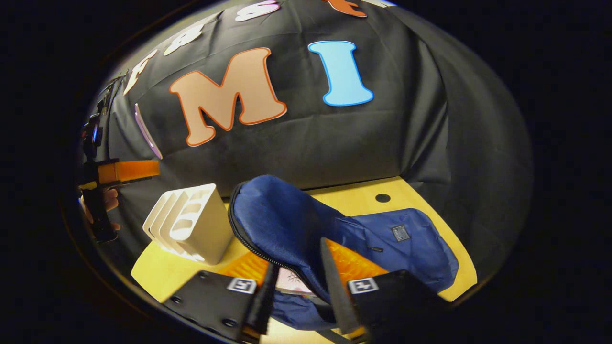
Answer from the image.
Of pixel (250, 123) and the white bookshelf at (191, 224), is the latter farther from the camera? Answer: No
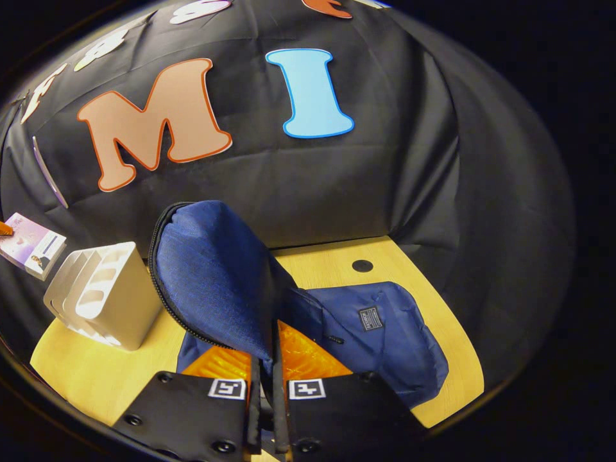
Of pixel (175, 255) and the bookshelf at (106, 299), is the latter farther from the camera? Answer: Yes
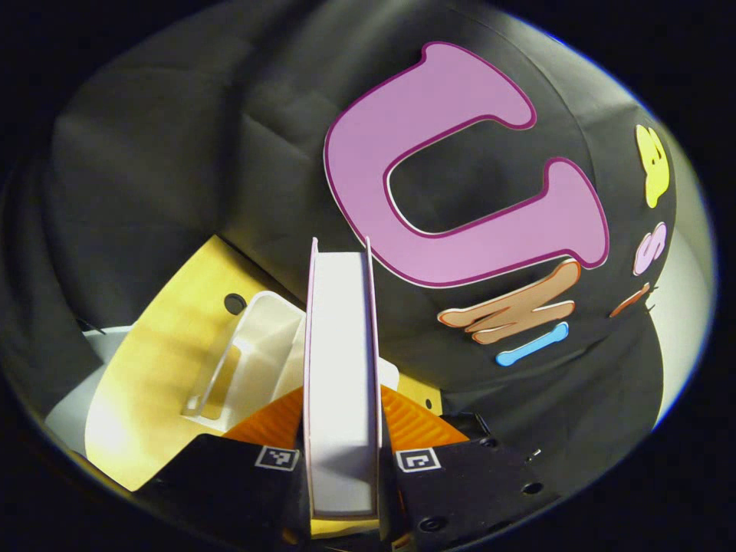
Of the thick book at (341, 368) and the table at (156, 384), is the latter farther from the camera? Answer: Yes
